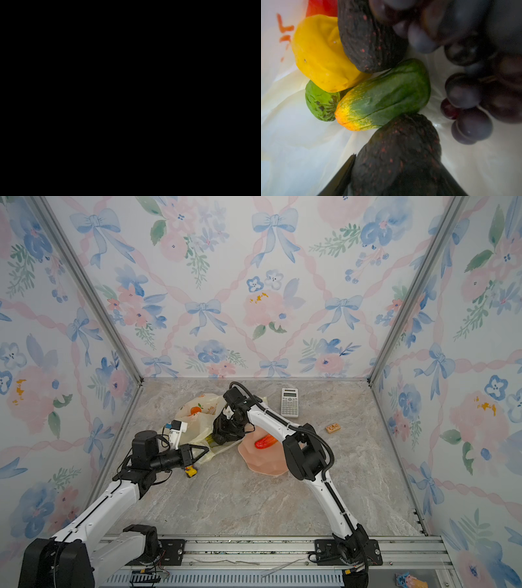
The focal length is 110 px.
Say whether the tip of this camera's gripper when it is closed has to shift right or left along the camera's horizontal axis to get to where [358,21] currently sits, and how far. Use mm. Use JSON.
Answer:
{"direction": "left", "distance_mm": 18}

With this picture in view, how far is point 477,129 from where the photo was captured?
0.201 feet

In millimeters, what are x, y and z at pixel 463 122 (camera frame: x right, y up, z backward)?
(43, -14, -66)

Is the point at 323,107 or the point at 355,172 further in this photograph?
the point at 323,107

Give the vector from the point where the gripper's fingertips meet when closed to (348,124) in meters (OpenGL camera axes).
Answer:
(-0.043, 0.025, -0.018)

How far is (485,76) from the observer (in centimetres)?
5.4

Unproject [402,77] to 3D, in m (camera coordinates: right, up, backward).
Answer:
(0.008, 0.014, -0.082)

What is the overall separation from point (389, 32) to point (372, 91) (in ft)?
0.15

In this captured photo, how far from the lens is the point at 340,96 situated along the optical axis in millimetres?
139

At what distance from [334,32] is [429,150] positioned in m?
0.11

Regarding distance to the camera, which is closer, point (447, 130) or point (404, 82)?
point (404, 82)

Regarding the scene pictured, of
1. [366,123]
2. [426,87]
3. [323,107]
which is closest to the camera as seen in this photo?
[426,87]

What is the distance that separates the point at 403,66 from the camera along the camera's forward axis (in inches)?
3.30

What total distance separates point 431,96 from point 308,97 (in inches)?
5.87

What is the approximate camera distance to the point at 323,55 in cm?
9.1

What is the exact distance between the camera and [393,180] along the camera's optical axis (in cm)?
5.6

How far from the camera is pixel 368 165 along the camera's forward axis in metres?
0.07

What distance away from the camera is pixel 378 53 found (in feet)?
0.23

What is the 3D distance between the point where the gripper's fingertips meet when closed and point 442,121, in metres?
0.06

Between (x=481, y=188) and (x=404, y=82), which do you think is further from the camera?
(x=481, y=188)

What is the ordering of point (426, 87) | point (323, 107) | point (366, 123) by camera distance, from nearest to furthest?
1. point (426, 87)
2. point (366, 123)
3. point (323, 107)

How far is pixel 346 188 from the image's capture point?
68mm

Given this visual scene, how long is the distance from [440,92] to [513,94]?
55 millimetres

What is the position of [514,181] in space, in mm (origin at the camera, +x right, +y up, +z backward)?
(96, -61, -85)

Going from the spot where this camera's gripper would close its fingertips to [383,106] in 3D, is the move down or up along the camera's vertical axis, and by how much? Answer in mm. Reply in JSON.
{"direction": "up", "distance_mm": 44}

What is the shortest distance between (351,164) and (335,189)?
0.02 meters
